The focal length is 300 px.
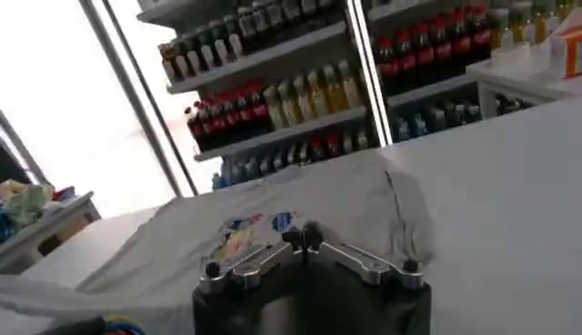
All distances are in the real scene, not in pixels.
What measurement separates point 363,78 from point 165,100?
1587 millimetres

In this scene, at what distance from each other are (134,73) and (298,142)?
1413 mm

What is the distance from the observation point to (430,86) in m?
1.23

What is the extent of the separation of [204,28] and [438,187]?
4.309 feet

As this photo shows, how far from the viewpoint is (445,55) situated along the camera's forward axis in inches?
47.63

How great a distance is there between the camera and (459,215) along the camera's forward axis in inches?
14.23

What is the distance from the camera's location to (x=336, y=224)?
435 mm

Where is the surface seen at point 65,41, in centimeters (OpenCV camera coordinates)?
(-163.7, -94.2, 213.4)

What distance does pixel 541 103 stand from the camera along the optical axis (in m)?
0.72

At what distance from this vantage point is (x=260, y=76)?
1.67 meters

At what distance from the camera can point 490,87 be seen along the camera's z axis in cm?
98.4

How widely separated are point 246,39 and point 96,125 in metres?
1.71

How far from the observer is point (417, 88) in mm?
1237

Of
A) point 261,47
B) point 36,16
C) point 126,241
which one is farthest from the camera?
point 36,16

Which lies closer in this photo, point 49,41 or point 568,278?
point 568,278

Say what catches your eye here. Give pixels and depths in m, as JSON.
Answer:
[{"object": "shirt", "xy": [336, 205], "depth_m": 0.483}]

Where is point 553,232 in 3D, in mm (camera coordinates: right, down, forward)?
(254, 58, 292)

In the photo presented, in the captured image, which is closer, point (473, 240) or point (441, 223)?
point (473, 240)
